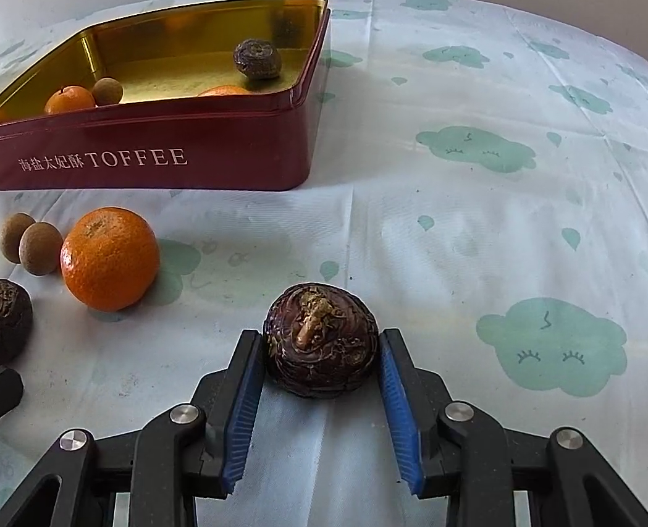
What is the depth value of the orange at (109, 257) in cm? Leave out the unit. 12.2
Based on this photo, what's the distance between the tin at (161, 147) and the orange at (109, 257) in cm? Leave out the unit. 6.6
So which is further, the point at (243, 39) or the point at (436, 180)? point at (243, 39)
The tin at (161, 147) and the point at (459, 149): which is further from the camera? point at (459, 149)
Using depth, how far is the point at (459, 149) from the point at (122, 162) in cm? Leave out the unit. 18.3
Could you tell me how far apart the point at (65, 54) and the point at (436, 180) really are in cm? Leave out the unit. 32.6
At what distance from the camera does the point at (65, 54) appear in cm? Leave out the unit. 24.2
